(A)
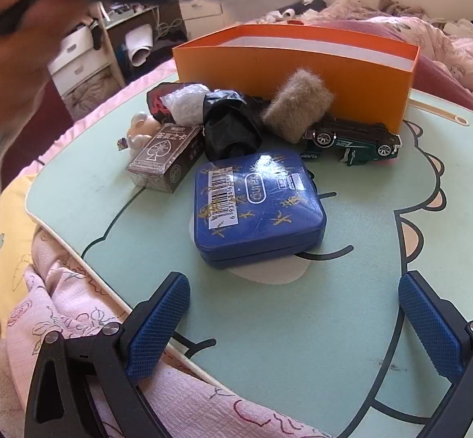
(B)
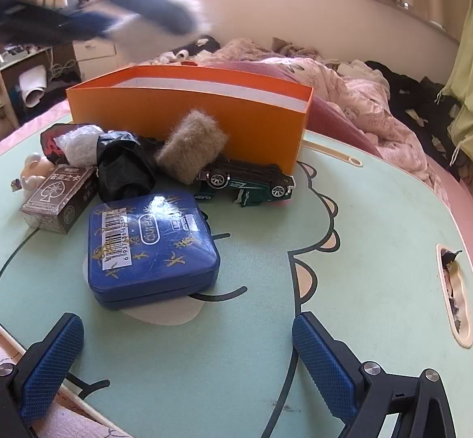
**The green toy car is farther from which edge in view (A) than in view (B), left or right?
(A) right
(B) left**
(B) left

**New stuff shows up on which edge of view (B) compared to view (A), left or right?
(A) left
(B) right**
(B) right

